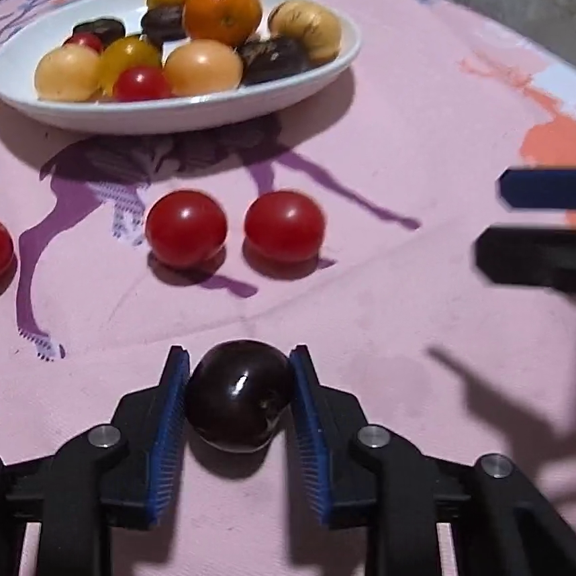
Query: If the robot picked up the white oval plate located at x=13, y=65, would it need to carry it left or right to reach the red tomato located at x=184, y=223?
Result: right
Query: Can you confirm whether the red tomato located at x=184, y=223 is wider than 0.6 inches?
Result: yes
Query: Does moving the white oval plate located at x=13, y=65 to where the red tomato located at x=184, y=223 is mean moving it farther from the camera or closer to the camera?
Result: closer
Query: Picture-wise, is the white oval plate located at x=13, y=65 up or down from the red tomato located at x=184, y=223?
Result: up
